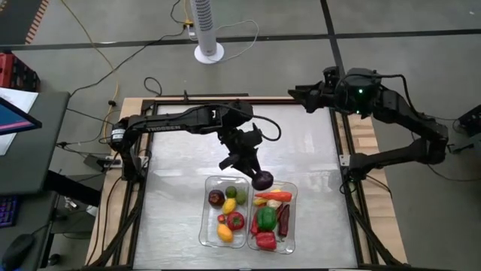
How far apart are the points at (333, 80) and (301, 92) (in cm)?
8.7
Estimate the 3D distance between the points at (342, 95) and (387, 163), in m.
0.372
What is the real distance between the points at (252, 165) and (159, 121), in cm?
30.2
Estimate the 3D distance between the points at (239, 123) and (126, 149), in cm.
33.8
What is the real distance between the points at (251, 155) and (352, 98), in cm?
32.2
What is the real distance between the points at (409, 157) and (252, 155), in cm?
49.2
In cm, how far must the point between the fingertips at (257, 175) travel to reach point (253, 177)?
2.1
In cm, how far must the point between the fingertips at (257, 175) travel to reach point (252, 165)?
3.6
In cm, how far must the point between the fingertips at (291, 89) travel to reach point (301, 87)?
3.7
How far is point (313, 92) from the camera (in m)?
0.597
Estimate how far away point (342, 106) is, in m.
0.628
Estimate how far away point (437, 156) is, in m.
0.662
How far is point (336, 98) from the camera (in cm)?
62.9
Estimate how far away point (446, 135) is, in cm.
62.2
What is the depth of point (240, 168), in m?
0.705
